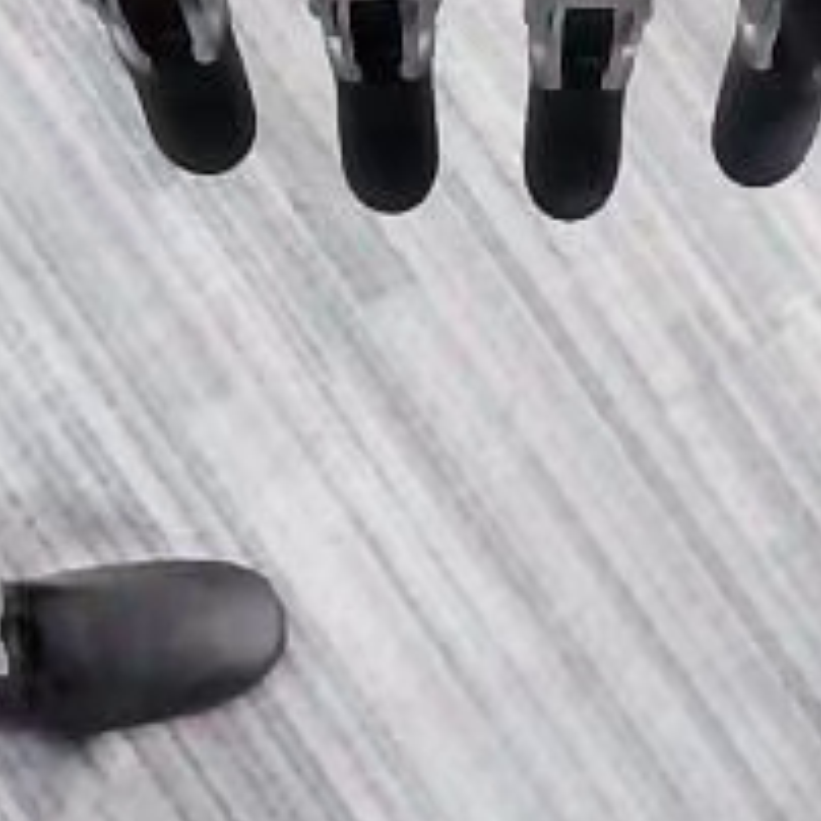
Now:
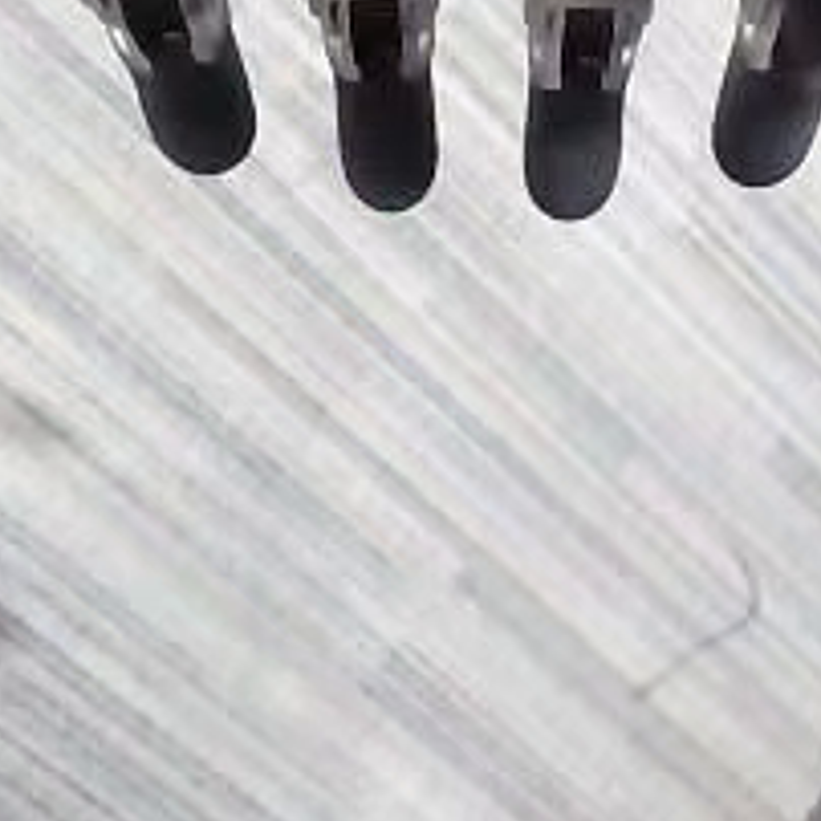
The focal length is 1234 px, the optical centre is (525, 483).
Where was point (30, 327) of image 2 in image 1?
[402, 479]
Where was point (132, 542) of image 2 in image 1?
[441, 713]
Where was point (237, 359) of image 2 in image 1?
[583, 556]
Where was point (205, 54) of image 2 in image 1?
on the gripper
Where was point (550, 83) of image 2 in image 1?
on the gripper
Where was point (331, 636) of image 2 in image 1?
out of view
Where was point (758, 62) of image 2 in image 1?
on the gripper
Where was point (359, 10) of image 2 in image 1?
on the gripper
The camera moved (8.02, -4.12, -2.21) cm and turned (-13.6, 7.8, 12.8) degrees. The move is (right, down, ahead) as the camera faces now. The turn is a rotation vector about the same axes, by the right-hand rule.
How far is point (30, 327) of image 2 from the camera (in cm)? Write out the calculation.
Same point in image 1: (402, 479)
Lens distortion: small
With the camera's turn undone = (402, 479) rotated by (13.6, -7.8, -12.8) degrees = (192, 227)
Shift in x = 192 − 30 = 162 px
Pixels from centre = 192 − 525 = -333 px
Depth = (focal length × move right − pixels from centre × move ahead) ÷ shift = (1234 × 8.02 − (-333) × (-2.21)) ÷ 162 = (9896.68 − 735.93) ÷ 162 = 9160.75 ÷ 162 = 56.5 cm
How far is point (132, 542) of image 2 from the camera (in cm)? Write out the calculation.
Same point in image 1: (441, 713)
Lens distortion: small
With the camera's turn undone = (441, 713) rotated by (13.6, -7.8, -12.8) degrees = (294, 452)
Shift in x = 294 − 132 = 162 px
Pixels from centre = 294 − 525 = -231 px
Depth = (focal length × move right − pixels from centre × move ahead) ÷ shift = (1234 × 8.02 − (-231) × (-2.21)) ÷ 162 = (9896.68 − 510.51) ÷ 162 = 9386.17 ÷ 162 = 57.9 cm
